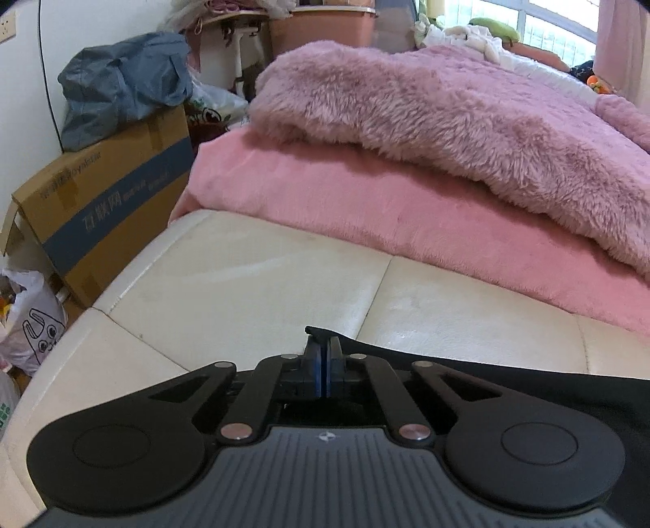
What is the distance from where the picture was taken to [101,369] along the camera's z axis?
17.8cm

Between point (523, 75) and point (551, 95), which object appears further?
point (523, 75)

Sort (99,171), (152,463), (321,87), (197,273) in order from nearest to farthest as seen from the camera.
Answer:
1. (152,463)
2. (197,273)
3. (321,87)
4. (99,171)

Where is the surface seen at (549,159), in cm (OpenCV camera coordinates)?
(21.7, -10.8, 22.1)

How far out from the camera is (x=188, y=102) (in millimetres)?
986

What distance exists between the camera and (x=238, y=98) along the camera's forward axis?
1.121 metres

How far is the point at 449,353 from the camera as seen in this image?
7.75 inches

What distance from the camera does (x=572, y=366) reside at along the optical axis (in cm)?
17.8

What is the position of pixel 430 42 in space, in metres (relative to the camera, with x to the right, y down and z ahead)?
(0.615, -1.348, 1.331)

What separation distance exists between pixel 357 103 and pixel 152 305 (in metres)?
0.267

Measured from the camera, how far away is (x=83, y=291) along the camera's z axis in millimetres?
757

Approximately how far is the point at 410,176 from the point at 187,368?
0.263 m

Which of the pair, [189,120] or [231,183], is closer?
[231,183]

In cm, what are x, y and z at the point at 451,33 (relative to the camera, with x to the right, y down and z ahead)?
(81.0, -153.0, 137.4)

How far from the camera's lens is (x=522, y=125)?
0.739 ft

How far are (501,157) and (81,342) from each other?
413 mm

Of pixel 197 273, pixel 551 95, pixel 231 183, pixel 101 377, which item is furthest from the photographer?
pixel 551 95

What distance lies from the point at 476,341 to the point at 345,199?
0.588 feet

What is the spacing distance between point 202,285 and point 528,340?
27.2 cm

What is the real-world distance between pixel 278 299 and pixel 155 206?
94.5cm

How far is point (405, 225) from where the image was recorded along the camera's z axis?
275 mm

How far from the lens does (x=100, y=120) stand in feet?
2.001

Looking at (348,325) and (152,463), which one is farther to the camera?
(348,325)
